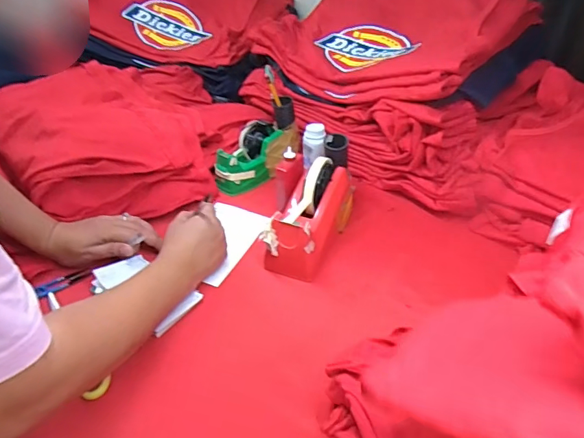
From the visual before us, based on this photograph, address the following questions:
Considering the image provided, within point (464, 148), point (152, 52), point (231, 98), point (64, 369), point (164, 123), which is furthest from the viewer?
point (152, 52)

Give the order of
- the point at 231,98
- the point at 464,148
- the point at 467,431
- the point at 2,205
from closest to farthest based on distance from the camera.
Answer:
1. the point at 467,431
2. the point at 2,205
3. the point at 464,148
4. the point at 231,98

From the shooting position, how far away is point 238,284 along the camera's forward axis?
2.136ft

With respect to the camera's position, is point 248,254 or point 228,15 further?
point 228,15

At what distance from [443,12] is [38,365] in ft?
2.815

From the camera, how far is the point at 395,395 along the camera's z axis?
231mm

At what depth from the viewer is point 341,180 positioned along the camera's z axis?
0.699m

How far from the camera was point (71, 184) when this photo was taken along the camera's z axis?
708mm

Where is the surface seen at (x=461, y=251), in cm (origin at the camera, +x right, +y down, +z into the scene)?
(24.6, 4.7, 65.6)

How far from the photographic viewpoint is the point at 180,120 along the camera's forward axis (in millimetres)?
824

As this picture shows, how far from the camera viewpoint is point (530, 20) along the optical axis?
0.826 meters

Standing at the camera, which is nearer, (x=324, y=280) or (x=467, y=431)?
(x=467, y=431)

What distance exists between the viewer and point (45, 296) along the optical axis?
2.072 ft

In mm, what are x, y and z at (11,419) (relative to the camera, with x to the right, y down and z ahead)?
(-226, 162, 376)

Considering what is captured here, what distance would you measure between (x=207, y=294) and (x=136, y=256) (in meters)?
0.130

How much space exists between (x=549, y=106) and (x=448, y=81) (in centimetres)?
24.7

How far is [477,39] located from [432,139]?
0.595ft

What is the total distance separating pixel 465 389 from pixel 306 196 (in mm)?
461

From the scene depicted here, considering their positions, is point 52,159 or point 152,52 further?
point 152,52

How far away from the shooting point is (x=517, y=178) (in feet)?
2.151

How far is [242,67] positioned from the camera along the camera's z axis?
1.057 meters

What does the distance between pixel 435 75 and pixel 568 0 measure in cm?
78.2

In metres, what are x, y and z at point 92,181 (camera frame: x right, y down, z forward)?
(-0.308, -0.059, 0.716)
